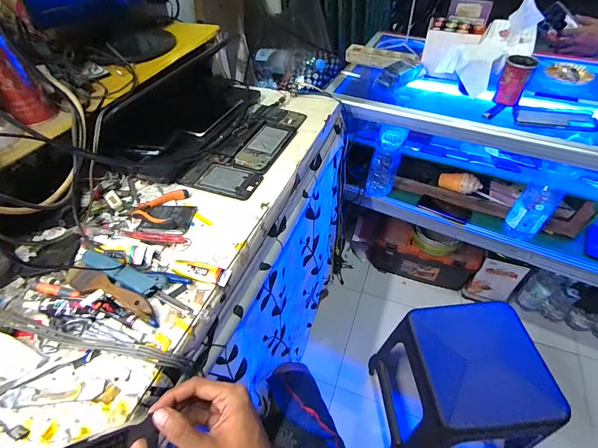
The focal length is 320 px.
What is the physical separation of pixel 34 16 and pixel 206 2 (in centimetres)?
76.3

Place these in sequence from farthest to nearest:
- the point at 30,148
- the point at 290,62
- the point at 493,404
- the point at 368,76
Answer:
the point at 290,62 > the point at 368,76 > the point at 493,404 > the point at 30,148

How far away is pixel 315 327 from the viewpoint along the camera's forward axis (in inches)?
51.17

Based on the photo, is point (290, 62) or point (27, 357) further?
point (290, 62)

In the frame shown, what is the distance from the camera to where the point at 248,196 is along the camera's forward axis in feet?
1.907

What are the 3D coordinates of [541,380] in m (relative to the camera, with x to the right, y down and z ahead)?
(0.525, 0.339, 0.680)

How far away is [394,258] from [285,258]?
792 millimetres

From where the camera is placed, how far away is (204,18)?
3.745 ft

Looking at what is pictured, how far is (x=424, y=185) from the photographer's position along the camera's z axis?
107.8cm

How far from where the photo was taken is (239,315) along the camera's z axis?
53.0cm

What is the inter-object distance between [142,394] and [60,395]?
9.6 cm

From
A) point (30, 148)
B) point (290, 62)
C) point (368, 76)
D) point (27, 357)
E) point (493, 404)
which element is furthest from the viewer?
point (290, 62)

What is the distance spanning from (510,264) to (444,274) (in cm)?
24.4

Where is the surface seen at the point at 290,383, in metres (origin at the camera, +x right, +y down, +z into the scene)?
(-0.019, 0.348, 0.687)

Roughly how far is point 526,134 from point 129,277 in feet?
2.982

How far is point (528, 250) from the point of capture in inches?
37.31

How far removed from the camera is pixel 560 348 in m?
1.214

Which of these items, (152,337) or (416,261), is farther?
(416,261)

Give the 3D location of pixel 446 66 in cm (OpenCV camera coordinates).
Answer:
(38.6, -41.3, 82.2)

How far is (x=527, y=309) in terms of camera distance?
1291mm

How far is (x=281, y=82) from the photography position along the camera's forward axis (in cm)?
123.9

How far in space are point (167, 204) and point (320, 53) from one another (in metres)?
0.937
